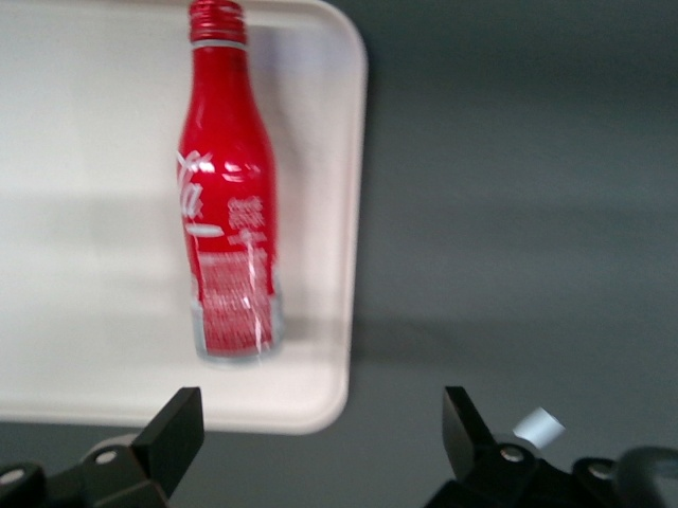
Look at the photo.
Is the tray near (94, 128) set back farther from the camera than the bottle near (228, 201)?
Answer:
yep
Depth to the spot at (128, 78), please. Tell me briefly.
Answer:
Depth: 9.4 inches.
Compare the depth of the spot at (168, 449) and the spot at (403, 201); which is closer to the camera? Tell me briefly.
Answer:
Should be the spot at (168, 449).
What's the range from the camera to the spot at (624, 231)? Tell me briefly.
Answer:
10.4 inches.
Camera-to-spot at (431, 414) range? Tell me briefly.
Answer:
Somewhere near 11.5 inches.
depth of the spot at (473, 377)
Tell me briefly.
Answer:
It's 11.3 inches away.
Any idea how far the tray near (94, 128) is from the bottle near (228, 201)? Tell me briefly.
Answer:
I'd say 4.4 inches.
